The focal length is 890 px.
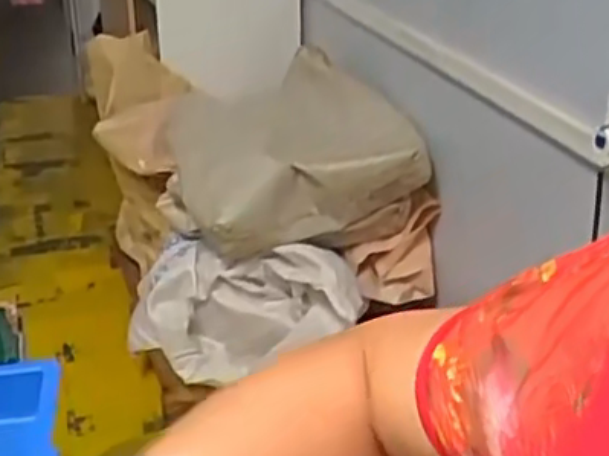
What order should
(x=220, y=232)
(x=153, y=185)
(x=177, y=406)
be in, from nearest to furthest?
(x=220, y=232) → (x=177, y=406) → (x=153, y=185)

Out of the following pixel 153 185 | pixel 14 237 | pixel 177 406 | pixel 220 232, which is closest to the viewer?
pixel 220 232

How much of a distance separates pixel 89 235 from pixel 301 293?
1.289 meters

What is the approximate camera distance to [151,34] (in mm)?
2622

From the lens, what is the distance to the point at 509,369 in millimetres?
311

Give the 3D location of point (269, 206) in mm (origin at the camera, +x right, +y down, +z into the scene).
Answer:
(-70, -43, 1777)

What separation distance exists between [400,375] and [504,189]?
1.586 meters

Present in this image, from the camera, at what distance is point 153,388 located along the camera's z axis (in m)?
2.085

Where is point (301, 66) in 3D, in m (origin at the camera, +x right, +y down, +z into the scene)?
(-0.008, -0.417, 2.298)

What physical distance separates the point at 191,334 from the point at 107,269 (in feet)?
2.792

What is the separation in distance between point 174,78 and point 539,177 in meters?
1.285

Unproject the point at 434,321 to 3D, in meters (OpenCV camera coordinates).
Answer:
(0.061, 0.044, 0.421)

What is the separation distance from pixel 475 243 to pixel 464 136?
0.241 meters

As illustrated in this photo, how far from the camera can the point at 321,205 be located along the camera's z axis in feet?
5.988

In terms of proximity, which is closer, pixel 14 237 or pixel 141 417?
pixel 141 417

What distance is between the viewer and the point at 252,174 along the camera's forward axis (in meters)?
1.870

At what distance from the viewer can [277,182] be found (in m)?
1.811

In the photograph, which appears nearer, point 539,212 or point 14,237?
point 539,212

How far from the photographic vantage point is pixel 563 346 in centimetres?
29.0

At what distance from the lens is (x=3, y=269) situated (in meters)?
2.642

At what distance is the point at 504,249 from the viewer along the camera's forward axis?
1.979m

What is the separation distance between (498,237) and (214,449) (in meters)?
1.669

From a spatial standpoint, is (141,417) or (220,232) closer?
(220,232)
